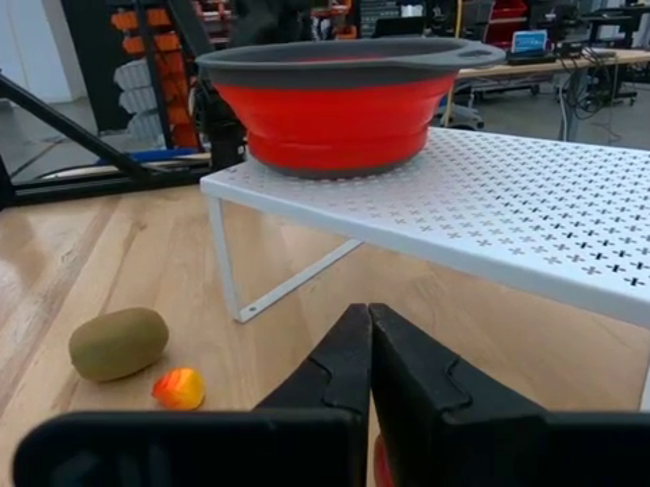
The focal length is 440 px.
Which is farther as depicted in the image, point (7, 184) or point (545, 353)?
point (7, 184)

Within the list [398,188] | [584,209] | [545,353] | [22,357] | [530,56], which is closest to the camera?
[584,209]

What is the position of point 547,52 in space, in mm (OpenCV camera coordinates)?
(1261, -1085, 2481)

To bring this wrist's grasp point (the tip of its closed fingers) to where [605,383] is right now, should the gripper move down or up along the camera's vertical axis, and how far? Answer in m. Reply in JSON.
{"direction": "down", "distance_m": 0.079}

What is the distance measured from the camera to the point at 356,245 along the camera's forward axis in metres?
0.51

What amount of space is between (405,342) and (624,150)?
1.079 feet

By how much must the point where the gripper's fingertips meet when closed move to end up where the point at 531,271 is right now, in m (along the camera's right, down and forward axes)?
(0.081, -0.007, 0.084)

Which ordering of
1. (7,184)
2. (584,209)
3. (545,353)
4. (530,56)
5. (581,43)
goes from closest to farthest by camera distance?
(584,209) < (545,353) < (7,184) < (530,56) < (581,43)

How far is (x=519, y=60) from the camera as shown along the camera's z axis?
2383 millimetres

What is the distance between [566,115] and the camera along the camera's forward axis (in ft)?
9.07

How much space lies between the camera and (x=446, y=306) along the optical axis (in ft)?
1.30

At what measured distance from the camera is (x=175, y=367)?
0.35 meters

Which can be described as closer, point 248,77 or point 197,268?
point 248,77

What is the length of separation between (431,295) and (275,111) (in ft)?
0.77

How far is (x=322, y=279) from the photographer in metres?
0.45

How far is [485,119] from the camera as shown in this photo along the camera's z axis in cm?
384.2

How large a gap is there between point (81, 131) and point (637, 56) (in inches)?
113.82

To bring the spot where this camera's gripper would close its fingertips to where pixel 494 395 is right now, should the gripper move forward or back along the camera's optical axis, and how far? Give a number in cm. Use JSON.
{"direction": "back", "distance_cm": 4.8}

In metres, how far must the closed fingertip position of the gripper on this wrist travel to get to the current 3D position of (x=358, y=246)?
0.40

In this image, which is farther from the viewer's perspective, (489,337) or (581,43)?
(581,43)

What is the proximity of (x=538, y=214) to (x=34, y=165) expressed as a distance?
4061 mm

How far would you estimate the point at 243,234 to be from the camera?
553mm

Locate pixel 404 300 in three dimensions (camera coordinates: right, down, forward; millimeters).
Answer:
(73, 54, 408)

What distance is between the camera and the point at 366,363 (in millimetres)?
73

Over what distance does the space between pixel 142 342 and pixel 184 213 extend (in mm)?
324

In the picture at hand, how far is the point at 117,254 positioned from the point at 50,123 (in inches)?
10.73

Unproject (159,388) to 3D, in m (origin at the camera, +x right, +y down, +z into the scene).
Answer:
(-0.115, 0.101, 0.303)
